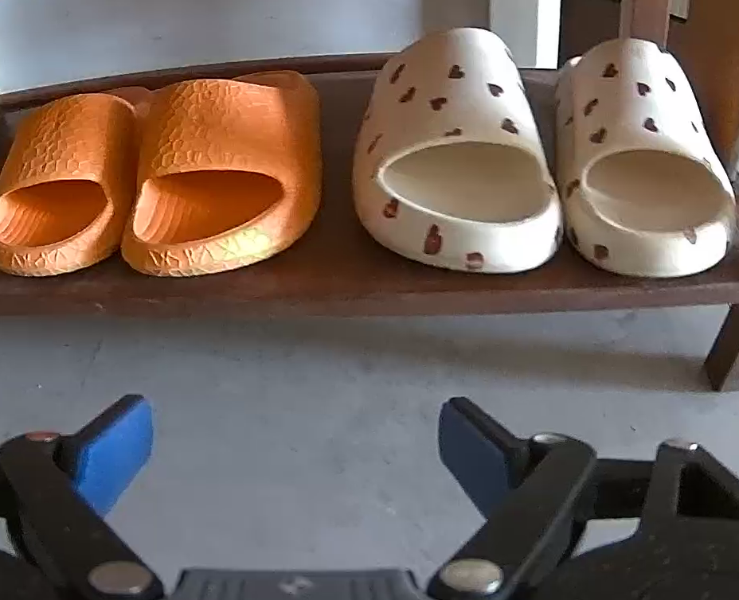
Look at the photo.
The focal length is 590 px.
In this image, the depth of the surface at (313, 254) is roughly 0.304 meters.
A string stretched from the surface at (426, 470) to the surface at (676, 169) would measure 0.215 meters.
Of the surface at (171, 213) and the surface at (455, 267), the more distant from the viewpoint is the surface at (171, 213).
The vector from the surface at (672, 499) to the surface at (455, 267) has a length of 0.206 meters.
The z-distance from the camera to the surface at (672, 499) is 0.071 meters.
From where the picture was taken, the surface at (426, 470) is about 0.327 meters away.
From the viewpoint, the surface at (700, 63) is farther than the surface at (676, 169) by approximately 0.076 meters.
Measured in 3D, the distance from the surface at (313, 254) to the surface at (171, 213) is 0.084 meters.
